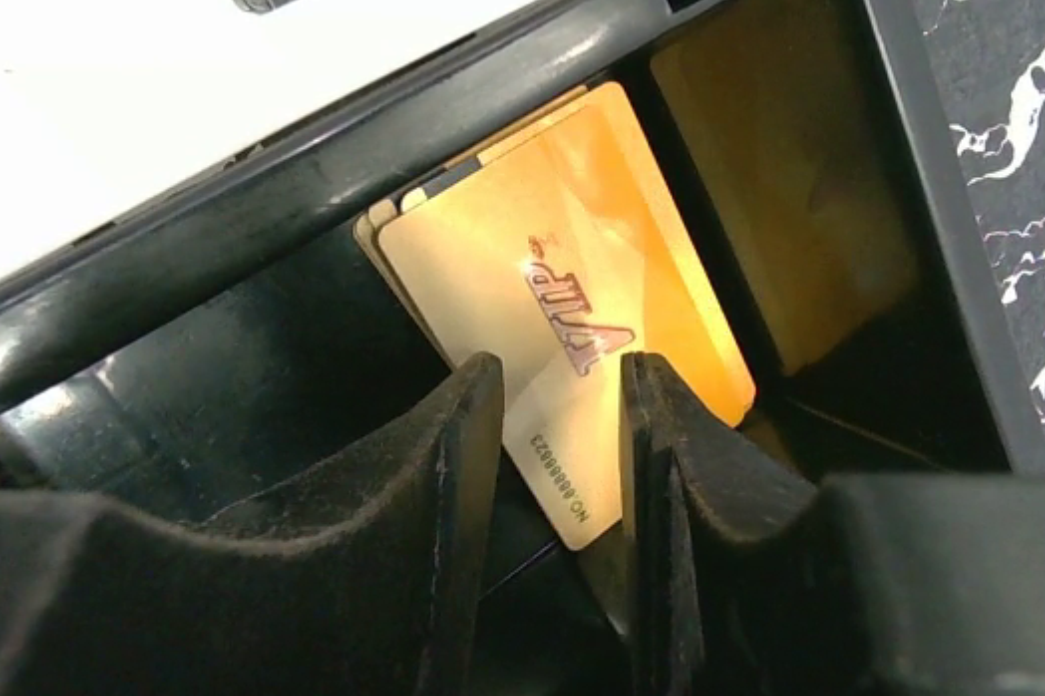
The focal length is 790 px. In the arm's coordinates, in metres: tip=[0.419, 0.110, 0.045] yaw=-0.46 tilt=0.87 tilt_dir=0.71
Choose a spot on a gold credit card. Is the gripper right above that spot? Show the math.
Gold credit card: at (563, 308)
Spot straight below the gripper: (524, 346)
Gap right in the image ≈ 0.010 m
Gap up in the image ≈ 0.007 m
Image right, in the arm's axes = (cos(yaw), sin(yaw)) = (cos(-0.46), sin(-0.46)) = (0.896, -0.444)
Image up, in the arm's axes = (-sin(yaw), cos(yaw)) = (0.444, 0.896)
Move = gap right × image right + gap up × image up = 0.010 × (0.896, -0.444) + 0.007 × (0.444, 0.896) = (0.012, 0.002) m
Target = tip + move = (0.419, 0.110) + (0.012, 0.002) = (0.431, 0.112) m
Length of the move = √(0.012² + 0.002²) = 0.012 m
Lined up (within 0.02 m)? 0.012 < 0.02, so yes
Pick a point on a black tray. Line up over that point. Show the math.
Black tray: at (361, 166)
Spot straight below the gripper: (524, 346)
Gap right in the image ≈ -0.044 m
Gap up in the image ≈ 0.034 m
Image right, in the arm's axes = (cos(yaw), sin(yaw)) = (cos(-0.46), sin(-0.46)) = (0.896, -0.444)
Image up, in the arm's axes = (-sin(yaw), cos(yaw)) = (0.444, 0.896)
Move = gap right × image right + gap up × image up = -0.044 × (0.896, -0.444) + 0.034 × (0.444, 0.896) = (-0.024, 0.050) m
Target = tip + move = (0.419, 0.110) + (-0.024, 0.050) = (0.395, 0.160) m
Length of the move = √((-0.024)² + 0.050²) = 0.055 m
Lined up before moving (within 0.02 m)? 0.055 ≥ 0.02, so no
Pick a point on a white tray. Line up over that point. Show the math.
White tray: at (162, 86)
Spot straight below the gripper: (524, 346)
Gap right in the image ≈ -0.062 m
Gap up in the image ≈ 0.041 m
Image right, in the arm's axes = (cos(yaw), sin(yaw)) = (cos(-0.46), sin(-0.46)) = (0.896, -0.444)
Image up, in the arm's axes = (-sin(yaw), cos(yaw)) = (0.444, 0.896)
Move = gap right × image right + gap up × image up = -0.062 × (0.896, -0.444) + 0.041 × (0.444, 0.896) = (-0.037, 0.064) m
Target = tip + move = (0.419, 0.110) + (-0.037, 0.064) = (0.382, 0.174) m
Length of the move = √((-0.037)² + 0.064²) = 0.074 m
Lined up before moving (within 0.02 m)? 0.074 ≥ 0.02, so no
